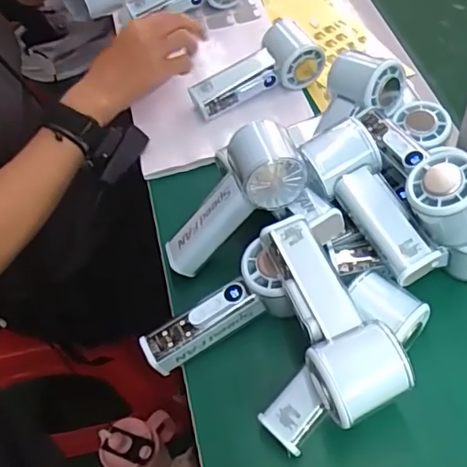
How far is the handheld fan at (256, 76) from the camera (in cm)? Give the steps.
Endpoints: (206, 120), (311, 38)
True size: about 14.9 cm
Size in pixels = sqrt((311 - 206)^2 + (120 - 38)^2) = 133 px
Focal length: about 540 px
Distance from the camera = focal length * true size / size in pixels = 540 * 14.9 / 133 = 60.5 cm
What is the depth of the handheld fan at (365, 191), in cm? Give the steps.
Endpoints: (323, 133), (417, 280)
True size: about 14.9 cm
Size in pixels = sqrt((417 - 323)^2 + (280 - 133)^2) = 174 px
Distance from the camera = focal length * true size / size in pixels = 540 * 14.9 / 174 = 46.2 cm
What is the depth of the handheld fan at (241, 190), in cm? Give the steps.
Endpoints: (165, 248), (296, 149)
True size: about 14.2 cm
Size in pixels = sqrt((296 - 165)^2 + (248 - 149)^2) = 164 px
Distance from the camera = focal length * true size / size in pixels = 540 * 14.2 / 164 = 46.8 cm
